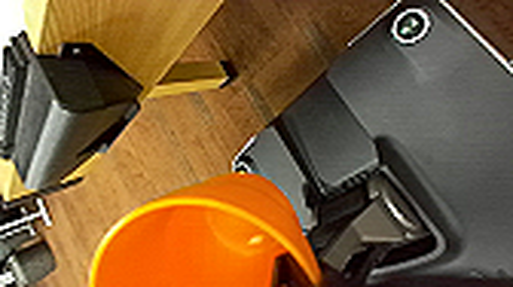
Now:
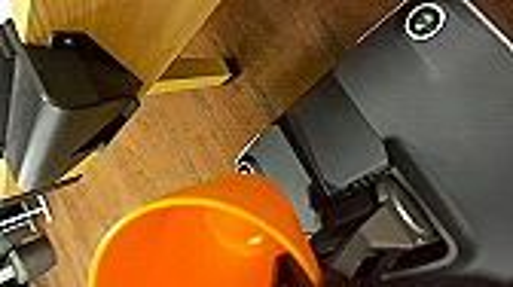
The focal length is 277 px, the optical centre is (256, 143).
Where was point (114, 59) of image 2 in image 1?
[117, 66]
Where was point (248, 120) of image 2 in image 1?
[245, 123]
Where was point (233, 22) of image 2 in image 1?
[230, 26]
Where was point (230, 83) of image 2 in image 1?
[227, 86]
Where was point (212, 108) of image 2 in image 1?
[209, 111]
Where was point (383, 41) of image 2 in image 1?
[372, 44]
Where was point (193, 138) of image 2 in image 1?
[192, 141]
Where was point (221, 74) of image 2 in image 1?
[218, 77]
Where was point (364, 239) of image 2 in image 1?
[355, 234]
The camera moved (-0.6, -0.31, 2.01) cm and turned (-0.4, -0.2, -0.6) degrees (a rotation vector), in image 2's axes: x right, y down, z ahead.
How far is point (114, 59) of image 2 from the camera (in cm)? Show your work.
In image 1: (117, 66)
Lens distortion: small
Corrected for the turn = (117, 66) rotated by (0.4, 0.2, 0.6) degrees = (119, 63)
Disparity in x = 119 − 114 = 5 px, too small to triangulate
Estimated depth ≈ 26.3 cm
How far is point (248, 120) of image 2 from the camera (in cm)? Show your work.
In image 1: (245, 123)
Lens distortion: small
Corrected for the turn = (245, 123) rotated by (0.4, 0.2, 0.6) degrees = (246, 121)
Disparity in x = 246 − 248 = -2 px, too small to triangulate
Estimated depth ≈ 110.8 cm
